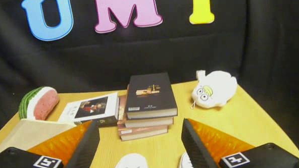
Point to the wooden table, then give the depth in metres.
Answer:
(162, 164), 0.451 metres

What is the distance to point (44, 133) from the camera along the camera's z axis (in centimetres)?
39.8

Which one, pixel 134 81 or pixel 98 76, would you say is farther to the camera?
pixel 98 76

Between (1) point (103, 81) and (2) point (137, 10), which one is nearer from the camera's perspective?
(2) point (137, 10)

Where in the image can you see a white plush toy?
(214,89)

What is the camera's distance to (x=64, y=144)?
102 millimetres

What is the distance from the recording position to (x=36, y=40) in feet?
2.669

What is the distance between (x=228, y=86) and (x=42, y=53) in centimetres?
104.2

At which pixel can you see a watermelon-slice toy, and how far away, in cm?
[39,102], 64.3 cm

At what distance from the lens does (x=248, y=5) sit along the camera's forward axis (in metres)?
0.838

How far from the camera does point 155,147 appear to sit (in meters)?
0.522

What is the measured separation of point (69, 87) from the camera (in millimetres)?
1000

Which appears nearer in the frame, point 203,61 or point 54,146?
point 54,146

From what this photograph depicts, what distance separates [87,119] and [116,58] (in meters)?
0.473

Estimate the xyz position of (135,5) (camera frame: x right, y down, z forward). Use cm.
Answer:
(-6.9, -47.3, 78.4)

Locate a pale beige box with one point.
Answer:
(33, 134)

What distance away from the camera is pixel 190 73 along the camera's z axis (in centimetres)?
104.8

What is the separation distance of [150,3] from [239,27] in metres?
0.623

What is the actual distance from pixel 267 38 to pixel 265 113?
0.607 meters

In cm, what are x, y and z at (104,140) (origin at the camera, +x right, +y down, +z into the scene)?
(-16.2, 25.1, 57.3)

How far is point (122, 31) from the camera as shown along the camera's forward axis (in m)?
0.854
